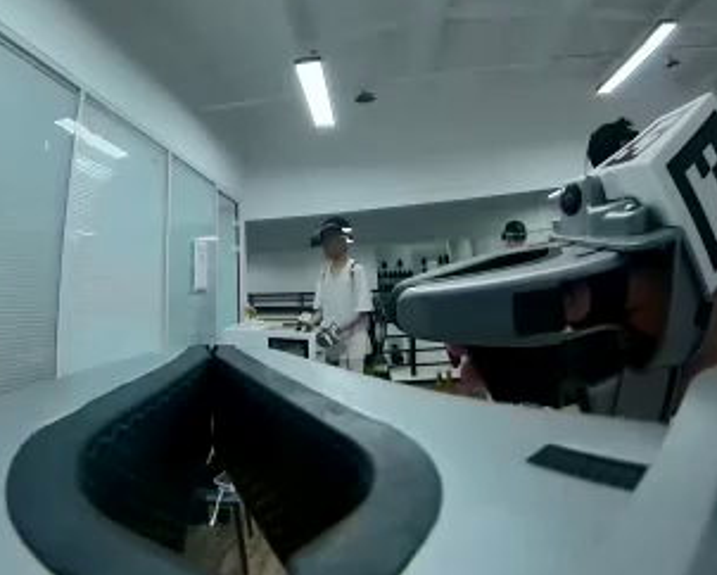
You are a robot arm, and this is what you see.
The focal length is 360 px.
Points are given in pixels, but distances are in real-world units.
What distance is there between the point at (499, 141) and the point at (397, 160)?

~1.50 m

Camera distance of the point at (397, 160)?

It's roughly 4.91 m from the lens.

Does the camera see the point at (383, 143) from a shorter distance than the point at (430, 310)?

No.

